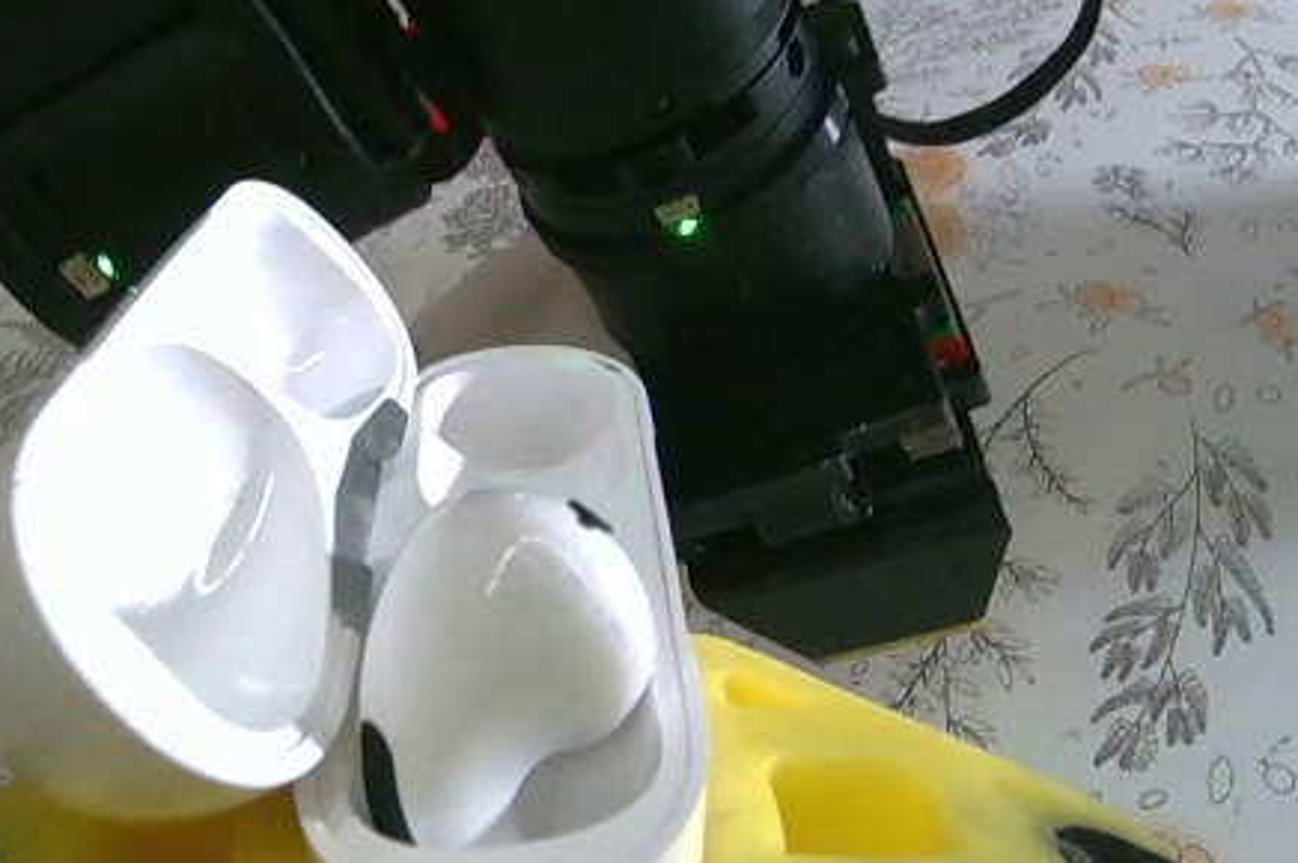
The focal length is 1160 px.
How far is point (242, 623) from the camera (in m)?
0.058
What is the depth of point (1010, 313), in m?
0.363
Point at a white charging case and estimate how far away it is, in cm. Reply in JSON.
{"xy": [165, 569], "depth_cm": 5.7}
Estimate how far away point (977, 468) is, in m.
0.204
